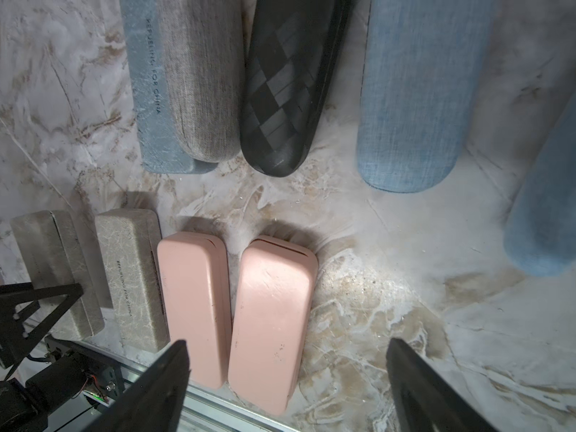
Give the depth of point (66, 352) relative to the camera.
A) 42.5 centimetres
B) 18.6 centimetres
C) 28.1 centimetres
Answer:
A)
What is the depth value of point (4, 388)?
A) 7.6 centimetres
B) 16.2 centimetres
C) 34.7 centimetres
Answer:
C)
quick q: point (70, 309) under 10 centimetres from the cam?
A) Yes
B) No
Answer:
B)
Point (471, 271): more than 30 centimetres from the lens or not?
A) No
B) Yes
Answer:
A)
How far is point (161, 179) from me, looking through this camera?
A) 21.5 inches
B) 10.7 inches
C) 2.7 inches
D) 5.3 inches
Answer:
B)
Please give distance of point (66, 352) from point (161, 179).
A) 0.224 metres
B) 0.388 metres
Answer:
B)
